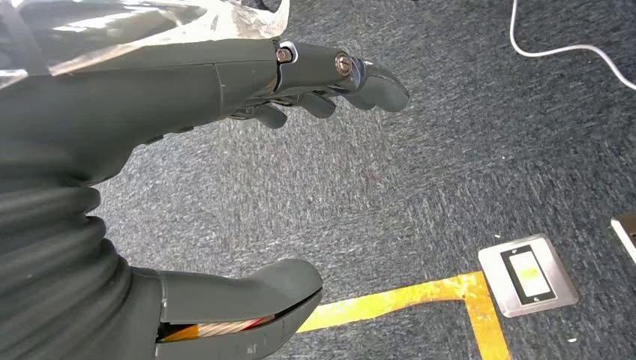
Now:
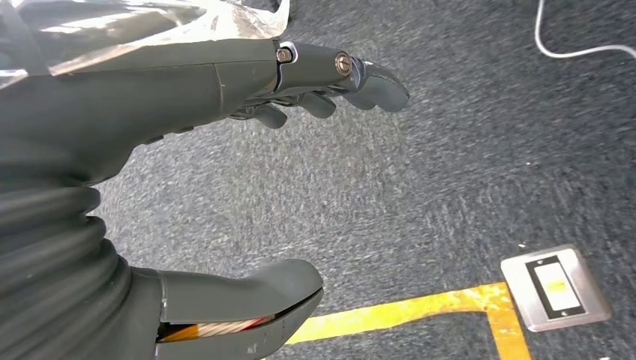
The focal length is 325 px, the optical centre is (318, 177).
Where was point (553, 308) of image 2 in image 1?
[526, 294]
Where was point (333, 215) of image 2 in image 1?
[318, 211]
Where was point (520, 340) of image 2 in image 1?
[496, 326]
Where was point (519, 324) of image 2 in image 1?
[494, 310]
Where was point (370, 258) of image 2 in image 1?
[354, 251]
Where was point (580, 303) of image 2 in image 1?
[550, 288]
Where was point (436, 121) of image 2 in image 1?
[417, 118]
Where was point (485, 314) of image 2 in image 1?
[463, 302]
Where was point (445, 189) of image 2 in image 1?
[426, 183]
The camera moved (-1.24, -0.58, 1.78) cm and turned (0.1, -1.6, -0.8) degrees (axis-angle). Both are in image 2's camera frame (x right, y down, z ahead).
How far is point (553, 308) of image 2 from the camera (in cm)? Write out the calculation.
In image 1: (526, 294)
Lens distortion: small
Corrected for the turn = (526, 294) rotated by (-0.1, 1.6, 0.8) degrees = (537, 300)
Disparity in x = 537 − 553 = -16 px
Pixels from centre = 537 − 318 = 219 px
Depth = (focal length × move right − pixels from centre × move ahead) ÷ disparity = (325 × (-1.24) − 219 × 1.78) ÷ (-16) = (-403 − 389.82) ÷ (-16) = -792.82 ÷ (-16) = 49.6 cm
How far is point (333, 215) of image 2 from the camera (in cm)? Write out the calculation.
In image 1: (318, 211)
Lens distortion: small
Corrected for the turn = (318, 211) rotated by (-0.1, 1.6, 0.8) degrees = (327, 212)
Disparity in x = 327 − 333 = -6 px, too small to triangulate
Depth by eye ≈ 70.0 cm
